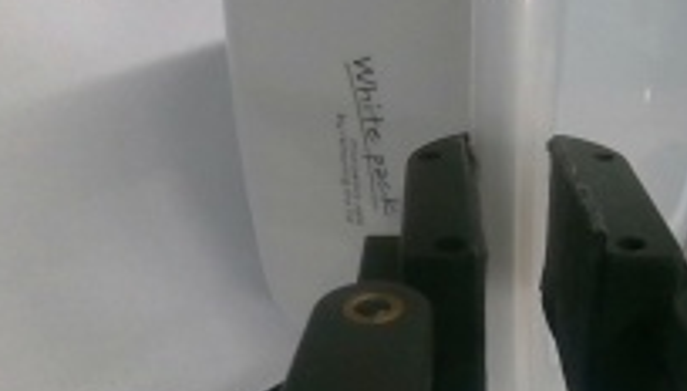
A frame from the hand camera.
d(the container at (388, 18), the spot at pixel (543, 210)): 4.1cm
farther one between the spot at pixel (200, 244) and the container at (388, 18): the spot at pixel (200, 244)
deeper object, the spot at pixel (543, 210) vs the spot at pixel (247, 281): the spot at pixel (247, 281)
camera depth of the spot at pixel (661, 281): 7.5cm
